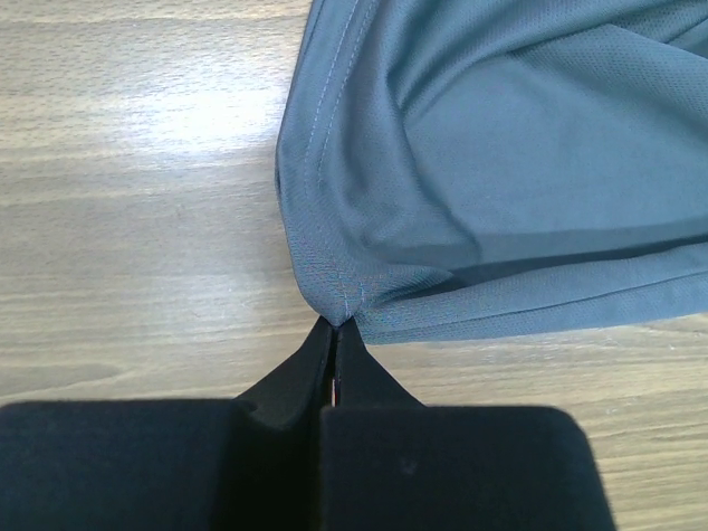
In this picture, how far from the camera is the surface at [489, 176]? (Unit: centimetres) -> Approximately 19.4 centimetres.
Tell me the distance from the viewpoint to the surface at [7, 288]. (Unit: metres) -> It's about 0.192 metres away.
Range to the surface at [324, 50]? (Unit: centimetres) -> 17.5 centimetres from the camera.
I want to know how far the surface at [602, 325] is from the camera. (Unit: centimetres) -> Its depth is about 21.4 centimetres.
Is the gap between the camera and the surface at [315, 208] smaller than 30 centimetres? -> yes
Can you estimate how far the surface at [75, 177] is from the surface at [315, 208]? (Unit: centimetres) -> ~10.2 centimetres
